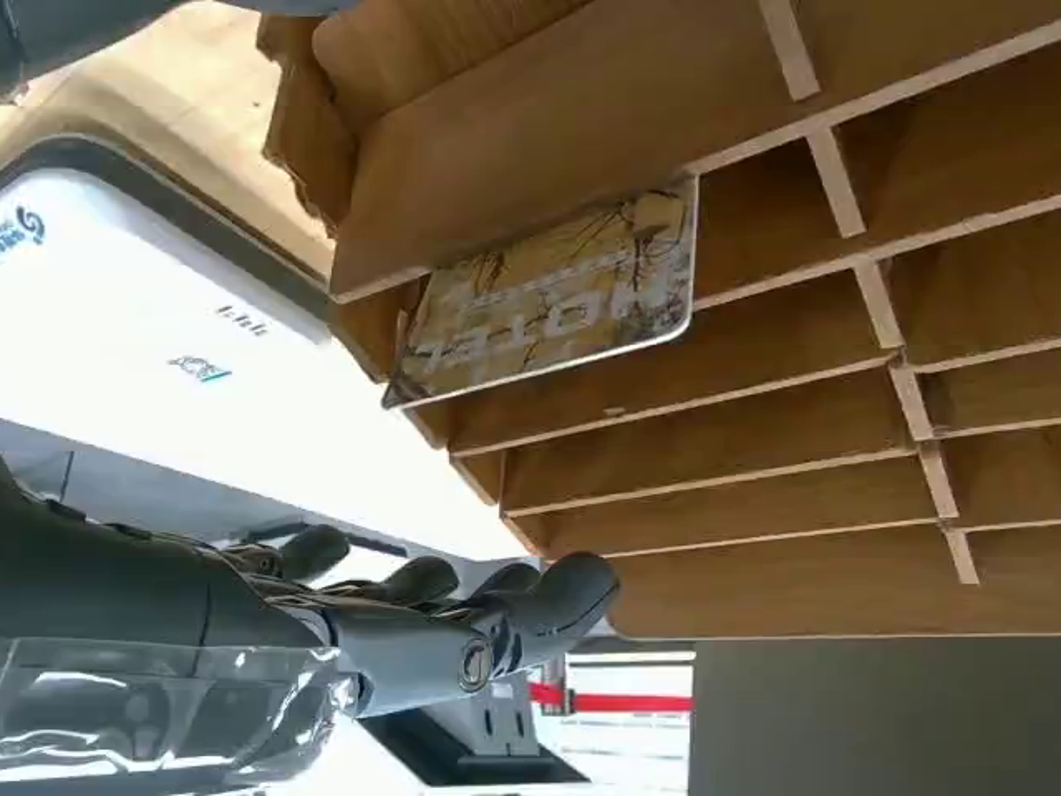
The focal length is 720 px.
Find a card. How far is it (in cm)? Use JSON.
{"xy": [559, 299], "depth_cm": 11.6}
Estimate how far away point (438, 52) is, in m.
0.163
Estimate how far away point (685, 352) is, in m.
0.159
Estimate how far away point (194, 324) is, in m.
0.280
